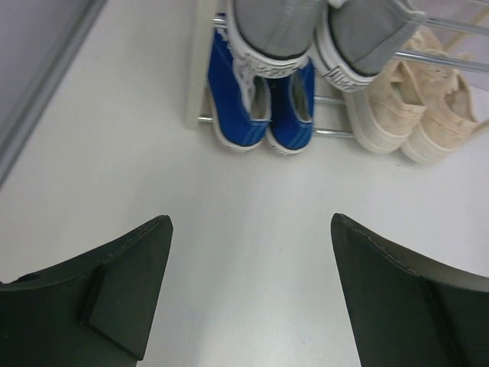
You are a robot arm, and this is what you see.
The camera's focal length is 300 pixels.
**Question:** Suppose a depth sensor's output is colored so far things are bright and near things are dark. Which of the grey sneaker near 359,36 or the beige sneaker near 386,110 shows up darker? Answer in JSON.
**Answer:** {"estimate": "the grey sneaker"}

**Question:** Seen from the wrist camera, should the robot steer its gripper right or left to retreat from the beige sneaker near 386,110? Answer in JSON.
**Answer:** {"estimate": "left"}

**Question:** Pulled directly away from the camera, would the grey sneaker near 359,36 lead the way ahead of the beige sneaker near 386,110? Answer in JSON.
**Answer:** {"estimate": "no"}

